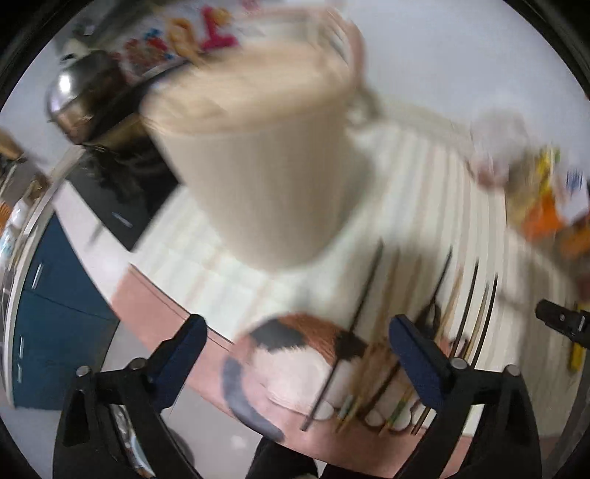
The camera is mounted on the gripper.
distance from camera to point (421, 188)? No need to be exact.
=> 31 centimetres
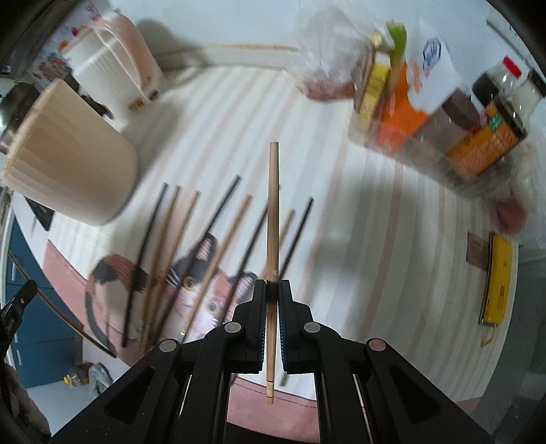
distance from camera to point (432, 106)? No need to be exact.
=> 15 centimetres
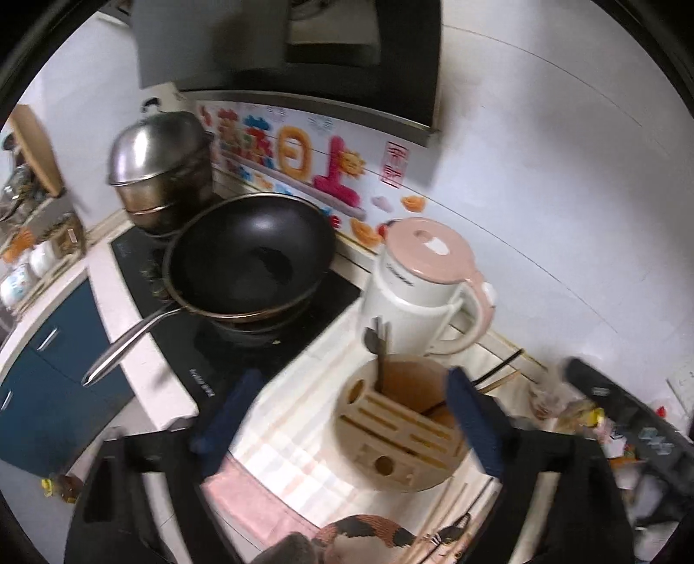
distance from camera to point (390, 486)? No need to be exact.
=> 19 centimetres
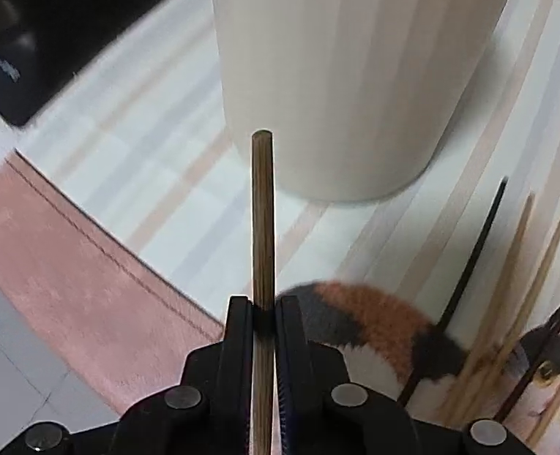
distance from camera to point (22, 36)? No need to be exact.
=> 36 centimetres
